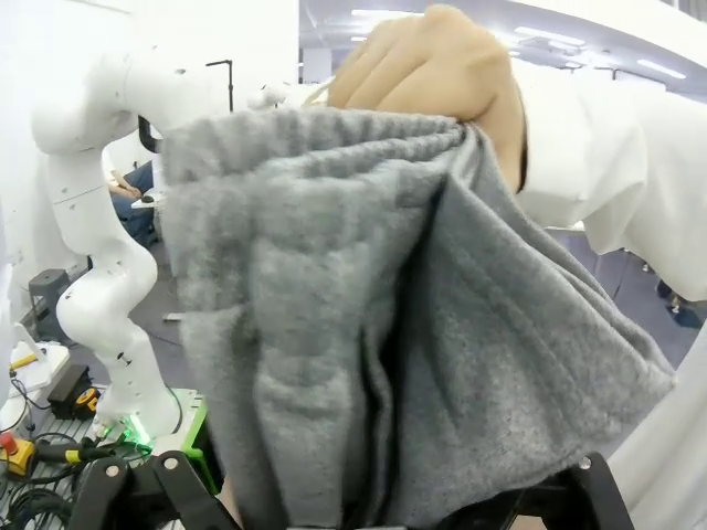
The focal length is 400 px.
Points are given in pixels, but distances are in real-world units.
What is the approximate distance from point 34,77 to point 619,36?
18.712 ft

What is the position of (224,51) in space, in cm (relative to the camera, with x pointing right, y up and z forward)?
(-126.9, 219.5, 336.5)

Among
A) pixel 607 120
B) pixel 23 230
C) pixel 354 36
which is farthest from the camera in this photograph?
pixel 354 36

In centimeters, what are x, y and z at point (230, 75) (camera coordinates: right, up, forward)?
(-75.6, 121.9, 216.0)

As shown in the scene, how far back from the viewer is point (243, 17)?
323.8 cm

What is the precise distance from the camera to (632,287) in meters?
2.827

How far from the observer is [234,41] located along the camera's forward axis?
3335 mm

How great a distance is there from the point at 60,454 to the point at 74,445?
1.80 inches

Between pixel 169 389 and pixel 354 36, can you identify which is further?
pixel 354 36

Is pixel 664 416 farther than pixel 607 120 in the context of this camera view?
Yes

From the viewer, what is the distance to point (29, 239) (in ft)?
7.014

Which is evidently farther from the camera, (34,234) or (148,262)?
(34,234)

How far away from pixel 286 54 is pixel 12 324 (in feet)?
11.562

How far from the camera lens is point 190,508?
0.249 feet

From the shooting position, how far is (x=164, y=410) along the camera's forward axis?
735 mm

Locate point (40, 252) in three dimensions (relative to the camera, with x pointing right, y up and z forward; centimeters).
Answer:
(-226.9, 16.6, 226.3)

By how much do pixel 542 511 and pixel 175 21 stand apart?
4.499 m

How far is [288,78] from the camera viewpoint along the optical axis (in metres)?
3.519

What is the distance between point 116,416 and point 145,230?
2.350 m

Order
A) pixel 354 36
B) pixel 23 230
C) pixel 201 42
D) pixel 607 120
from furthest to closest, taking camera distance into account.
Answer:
pixel 354 36 → pixel 201 42 → pixel 23 230 → pixel 607 120

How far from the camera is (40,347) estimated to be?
84.8cm

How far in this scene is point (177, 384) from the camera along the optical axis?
1925 mm

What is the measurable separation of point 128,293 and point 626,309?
309.6 cm
